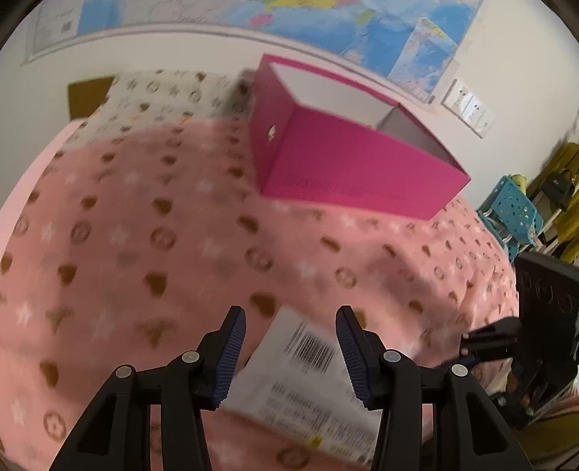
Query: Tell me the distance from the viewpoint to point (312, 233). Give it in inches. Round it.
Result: Around 9 in.
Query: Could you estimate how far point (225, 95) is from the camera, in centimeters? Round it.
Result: Somewhere near 34 cm.
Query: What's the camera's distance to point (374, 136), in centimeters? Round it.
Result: I'd estimate 20 cm.
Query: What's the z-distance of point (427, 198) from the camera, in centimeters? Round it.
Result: Close to 29 cm.
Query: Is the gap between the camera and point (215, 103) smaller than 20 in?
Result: Yes.
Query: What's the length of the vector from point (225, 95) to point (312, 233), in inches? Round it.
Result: Roughly 12 in in a straight line.
